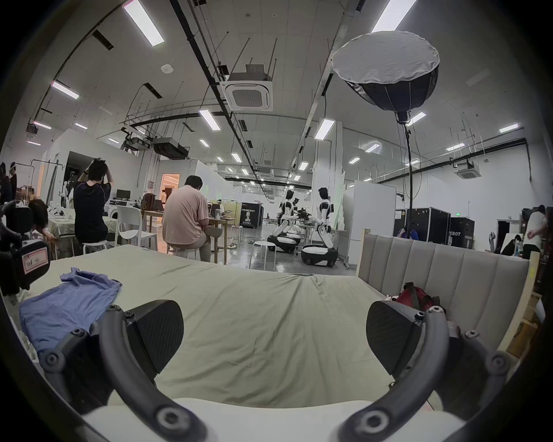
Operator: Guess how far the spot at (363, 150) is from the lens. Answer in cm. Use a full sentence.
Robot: From the lens, the spot at (363, 150) is about 664.1 centimetres away.
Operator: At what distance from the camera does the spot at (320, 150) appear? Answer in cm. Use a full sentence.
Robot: The spot at (320, 150) sits 592.0 centimetres from the camera.
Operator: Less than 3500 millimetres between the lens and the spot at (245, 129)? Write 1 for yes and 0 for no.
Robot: 0
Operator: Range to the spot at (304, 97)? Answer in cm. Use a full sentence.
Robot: The distance between the lens and the spot at (304, 97) is 453.1 centimetres.
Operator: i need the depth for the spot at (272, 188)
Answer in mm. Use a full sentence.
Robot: The spot at (272, 188) appears at a camera distance of 8225 millimetres.
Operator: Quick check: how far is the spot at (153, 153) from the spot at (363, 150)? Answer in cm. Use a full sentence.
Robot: As the crow flies, the spot at (153, 153) to the spot at (363, 150) is 989.8 centimetres.
